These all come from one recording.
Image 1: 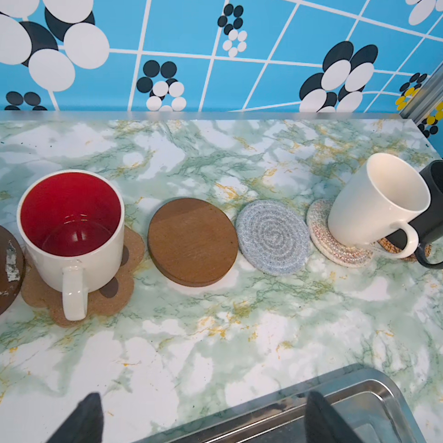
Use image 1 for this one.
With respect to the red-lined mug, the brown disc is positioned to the right in the frame.
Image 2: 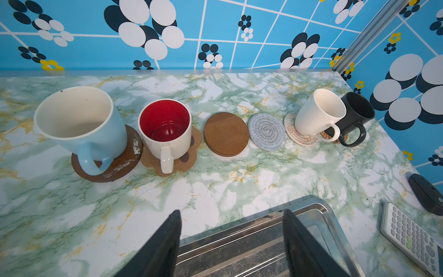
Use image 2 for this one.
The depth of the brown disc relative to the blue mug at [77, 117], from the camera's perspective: farther.
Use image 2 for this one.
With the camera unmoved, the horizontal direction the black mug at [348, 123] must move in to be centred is left.
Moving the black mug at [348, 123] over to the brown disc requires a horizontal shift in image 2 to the left.
